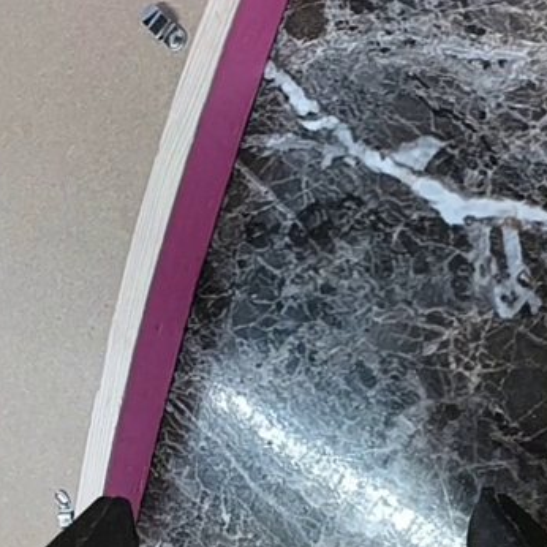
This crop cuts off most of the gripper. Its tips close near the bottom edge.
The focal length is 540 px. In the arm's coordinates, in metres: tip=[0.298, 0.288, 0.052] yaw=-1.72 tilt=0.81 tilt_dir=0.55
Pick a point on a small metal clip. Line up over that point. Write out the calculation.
Small metal clip: at (158, 18)
Where the gripper would land: (394, 477)
Error right in the picture: about -0.079 m
Error up in the picture: about 0.147 m
Picture right, in the arm's axes = (cos(yaw), sin(yaw)) = (cos(-1.72), sin(-1.72)) = (-0.149, -0.989)
Picture up, in the arm's axes = (-sin(yaw), cos(yaw)) = (0.989, -0.149)
Move = error right * picture right + error up * picture up = -0.079 * (-0.149, -0.989) + 0.147 * (0.989, -0.149) = (0.157, 0.056) m
Goal = tip + move = (0.298, 0.288) + (0.157, 0.056) = (0.455, 0.344) m
Distance to move = sqrt(0.157^2 + 0.056^2) = 0.167 m
Lined up already (within 0.02 m)? 0.167 >= 0.02, so no
